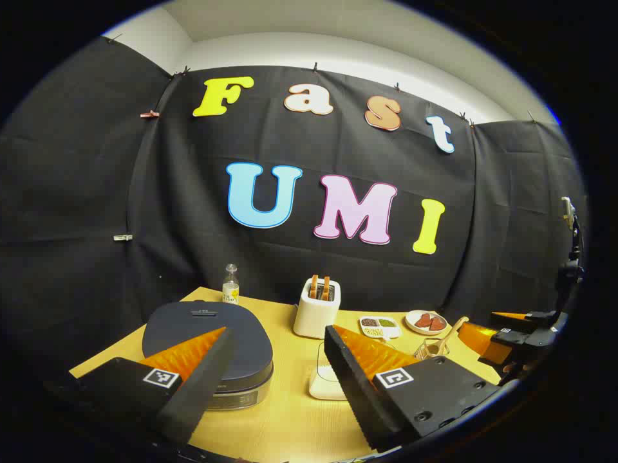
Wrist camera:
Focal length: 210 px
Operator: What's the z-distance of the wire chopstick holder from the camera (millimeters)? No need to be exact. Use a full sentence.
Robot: I don't see the wire chopstick holder anywhere in the frame.
